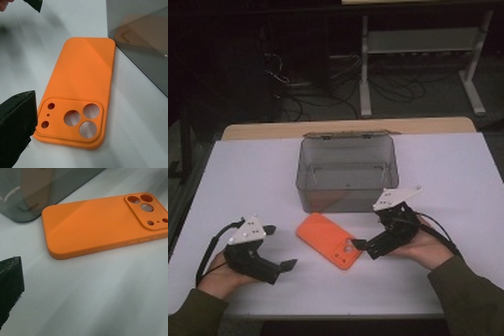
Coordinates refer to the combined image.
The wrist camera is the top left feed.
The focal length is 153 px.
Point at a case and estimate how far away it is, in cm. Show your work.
Location: (80, 87)
Edge pixels: (47, 85), (109, 95)
Size in pixels = √((109 - 47)² + (95 - 85)²) = 63 px
Real size ≈ 7.5 cm
Distance from the camera = focal length × real size / size in pixels = 153 × 7.5 / 63 = 18.2 cm
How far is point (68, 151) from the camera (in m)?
0.149
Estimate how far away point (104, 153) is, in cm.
14.5
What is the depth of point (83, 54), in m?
0.207
